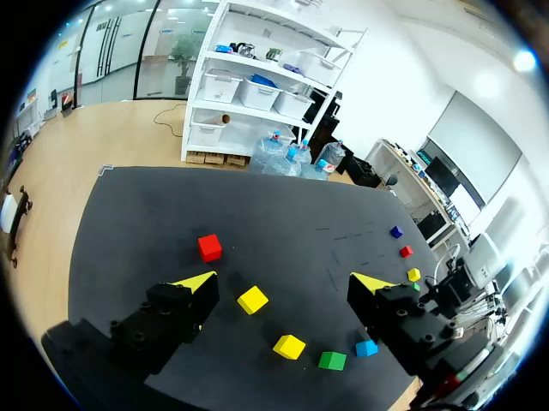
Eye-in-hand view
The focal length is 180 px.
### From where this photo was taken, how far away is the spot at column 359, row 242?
Approx. 17.7 inches.

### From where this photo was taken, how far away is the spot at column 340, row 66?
Approx. 50.1 inches.

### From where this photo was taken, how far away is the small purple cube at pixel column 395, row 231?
Approx. 21.3 inches.

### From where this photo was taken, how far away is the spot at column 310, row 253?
Approx. 14.3 inches.

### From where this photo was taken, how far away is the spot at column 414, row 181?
Approx. 98.2 inches.

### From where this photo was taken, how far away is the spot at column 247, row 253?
Approx. 12.1 inches.

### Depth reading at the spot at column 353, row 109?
Approx. 83.8 inches.

